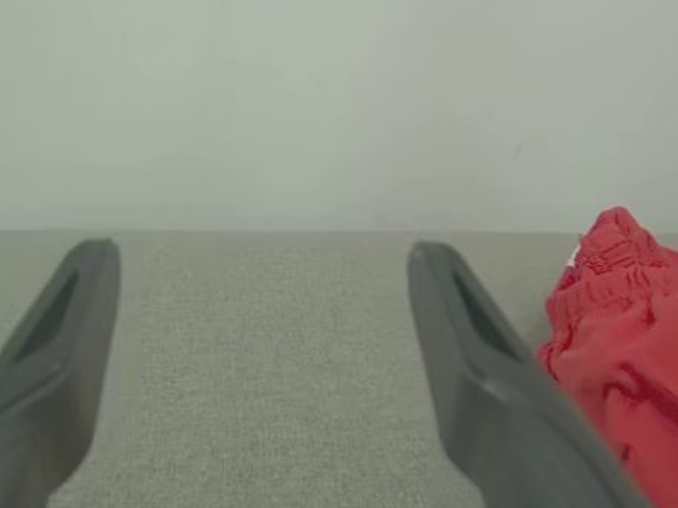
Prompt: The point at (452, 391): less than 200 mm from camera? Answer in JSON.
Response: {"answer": true}

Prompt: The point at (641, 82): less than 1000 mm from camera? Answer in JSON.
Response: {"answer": true}

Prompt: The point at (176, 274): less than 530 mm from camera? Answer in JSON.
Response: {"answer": true}

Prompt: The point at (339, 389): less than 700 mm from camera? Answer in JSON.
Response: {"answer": true}

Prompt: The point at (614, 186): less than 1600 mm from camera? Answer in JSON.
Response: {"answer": true}

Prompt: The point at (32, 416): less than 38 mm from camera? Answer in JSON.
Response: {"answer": false}

